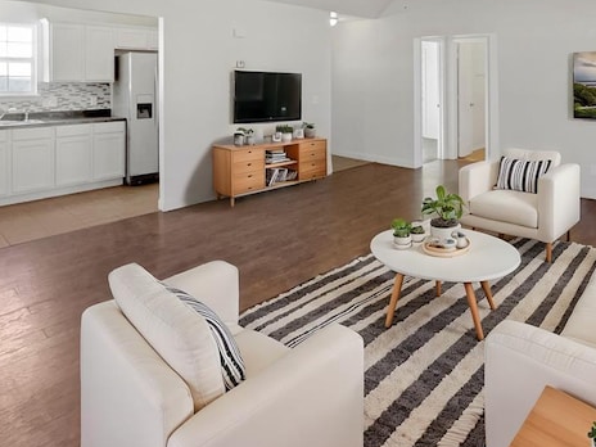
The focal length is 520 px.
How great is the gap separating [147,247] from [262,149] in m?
2.27

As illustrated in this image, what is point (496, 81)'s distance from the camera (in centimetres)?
674

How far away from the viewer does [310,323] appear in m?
3.13

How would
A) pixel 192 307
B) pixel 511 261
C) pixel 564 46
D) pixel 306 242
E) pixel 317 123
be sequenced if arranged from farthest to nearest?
pixel 317 123 > pixel 564 46 > pixel 306 242 > pixel 511 261 > pixel 192 307

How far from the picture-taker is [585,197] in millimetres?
6192

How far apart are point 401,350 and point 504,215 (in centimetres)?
196

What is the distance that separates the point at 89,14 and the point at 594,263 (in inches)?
257

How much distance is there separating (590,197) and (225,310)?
5.60 metres

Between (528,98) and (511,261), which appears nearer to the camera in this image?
(511,261)

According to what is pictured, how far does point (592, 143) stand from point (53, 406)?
6167 millimetres

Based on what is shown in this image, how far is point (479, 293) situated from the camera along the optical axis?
11.3 ft

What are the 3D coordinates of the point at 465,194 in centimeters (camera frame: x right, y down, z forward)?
(148, -25, 444)

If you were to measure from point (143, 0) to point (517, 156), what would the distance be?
409cm

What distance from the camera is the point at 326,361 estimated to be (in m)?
1.58

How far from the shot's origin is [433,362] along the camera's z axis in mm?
2641

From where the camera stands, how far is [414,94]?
7.98m

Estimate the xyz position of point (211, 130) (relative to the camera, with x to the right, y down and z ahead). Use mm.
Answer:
(-1056, -1148, 6390)

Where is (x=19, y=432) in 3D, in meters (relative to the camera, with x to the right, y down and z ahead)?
(-1.15, 0.86, 2.30)

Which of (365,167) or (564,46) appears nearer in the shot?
(564,46)

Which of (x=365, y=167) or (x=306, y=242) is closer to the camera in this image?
(x=306, y=242)

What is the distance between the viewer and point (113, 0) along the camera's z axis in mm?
5173

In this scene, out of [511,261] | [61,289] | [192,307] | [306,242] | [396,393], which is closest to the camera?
[192,307]

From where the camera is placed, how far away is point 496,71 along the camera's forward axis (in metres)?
6.72
